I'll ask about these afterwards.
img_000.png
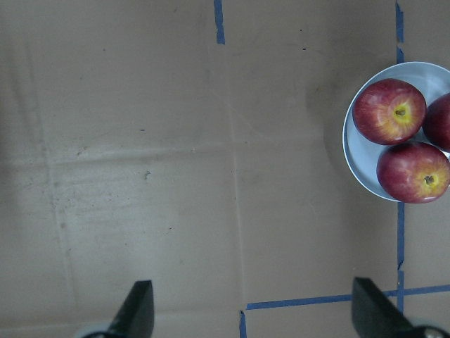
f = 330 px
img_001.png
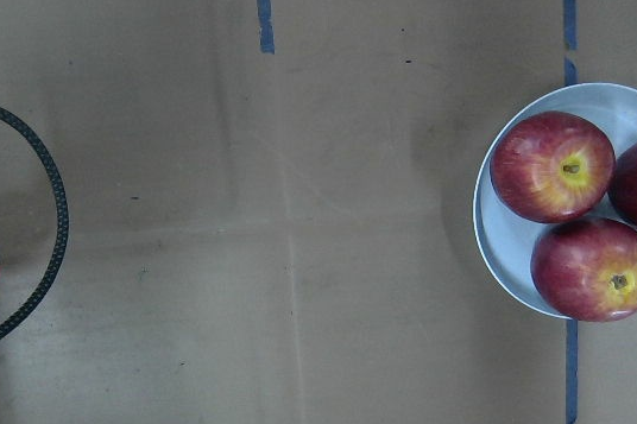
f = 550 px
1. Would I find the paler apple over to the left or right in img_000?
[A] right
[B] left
A
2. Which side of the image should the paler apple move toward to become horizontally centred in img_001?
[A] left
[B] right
A
